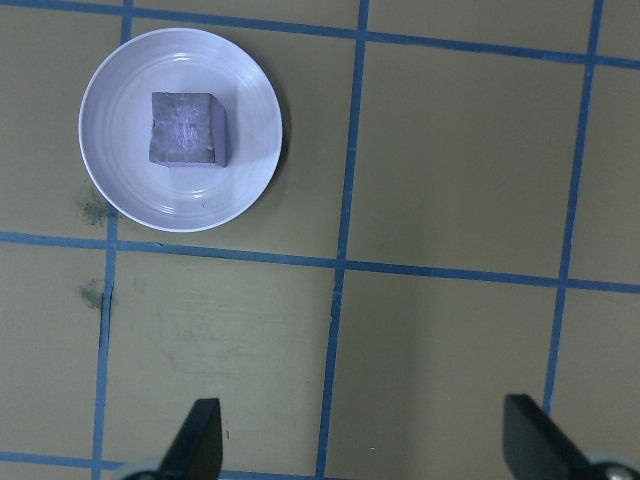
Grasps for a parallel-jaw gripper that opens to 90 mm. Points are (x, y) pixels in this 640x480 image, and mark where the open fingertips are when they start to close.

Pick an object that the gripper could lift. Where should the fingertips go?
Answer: [[148, 151], [232, 118]]

